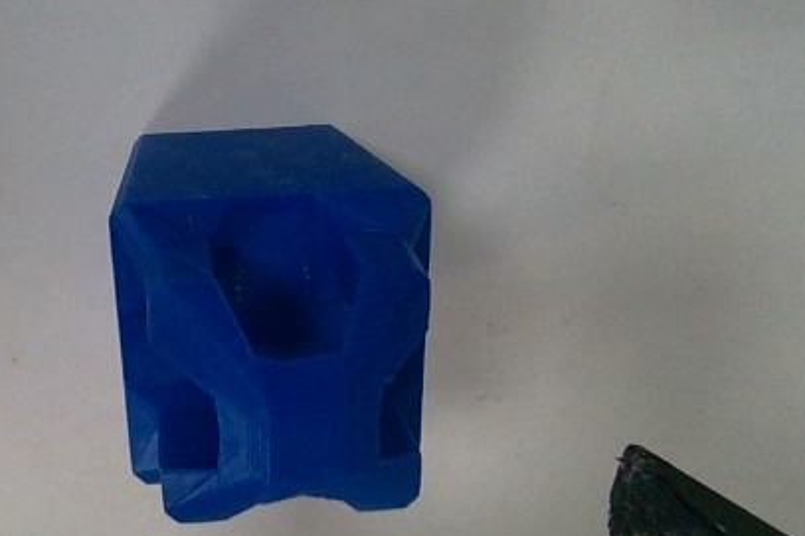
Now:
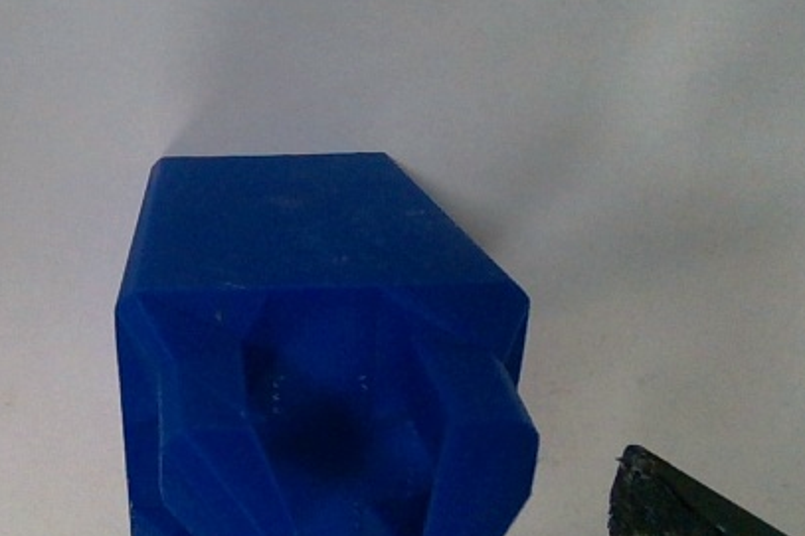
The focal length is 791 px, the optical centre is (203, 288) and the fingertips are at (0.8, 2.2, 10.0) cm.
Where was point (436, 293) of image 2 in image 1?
[357, 196]
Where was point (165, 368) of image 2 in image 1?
[149, 255]
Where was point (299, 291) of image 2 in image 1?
[252, 204]
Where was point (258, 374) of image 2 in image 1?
[223, 265]
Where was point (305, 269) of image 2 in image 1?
[257, 186]
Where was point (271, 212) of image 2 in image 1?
[233, 158]
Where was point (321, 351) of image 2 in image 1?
[271, 245]
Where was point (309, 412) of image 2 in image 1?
[266, 295]
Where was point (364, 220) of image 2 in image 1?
[307, 160]
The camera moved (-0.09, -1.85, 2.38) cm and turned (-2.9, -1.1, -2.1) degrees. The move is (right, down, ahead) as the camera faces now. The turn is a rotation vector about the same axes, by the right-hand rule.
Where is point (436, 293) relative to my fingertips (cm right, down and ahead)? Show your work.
Same point in image 1: (357, 196)
Lens distortion: small
With the camera's turn undone = (357, 196) rotated by (2.9, 1.1, 2.1) degrees = (378, 161)
Parallax in y = 161 - 293 = -132 px
Pixels from centre = 161 - 288 = -127 px
Depth = (focal length · move down - pixels from centre · move ahead) / parallax = (791 · (-1.85) - (-127) · 2.38) / (-132) = (-1463.35 - (-302.26)) / (-132) = -1161.09 / (-132) = 8.8 cm
Right of the camera = (x - centre x) · depth / focal length = (436 - 203) · 8.8 / 791 = 2.6 cm
Down from the camera = (y - centre y) · depth / focal length = (293 - 288) · 8.8 / 791 = 0.1 cm
Offset = (right, down, depth) - fingertips = (2.6, 0.1, 8.8) - (0.8, 2.2, 10.0) = (1.8, -2.1, -1.2) cm
Would closing now pinch that exact spot? no
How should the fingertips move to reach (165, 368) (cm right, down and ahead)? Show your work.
Same point in image 1: (149, 255)
Lens distortion: small
With the camera's turn undone = (149, 255) rotated by (2.9, 1.1, 2.1) degrees = (166, 213)
Parallax in y = 213 - 368 = -155 px
Pixels from centre = 213 - 288 = -75 px
Depth = (focal length · move down - pixels from centre · move ahead) / parallax = (791 · (-1.85) - (-75) · 2.38) / (-155) = (-1463.35 - (-178.5)) / (-155) = -1284.85 / (-155) = 8.3 cm
Right of the camera = (x - centre x) · depth / focal length = (165 - 203) · 8.3 / 791 = -0.4 cm
Down from the camera = (y - centre y) · depth / focal length = (368 - 288) · 8.3 / 791 = 0.8 cm
Offset = (right, down, depth) - fingertips = (-0.4, 0.8, 8.3) - (0.8, 2.2, 10.0) = (-1.2, -1.4, -1.7) cm
Would closing now pinch that exact spot? no
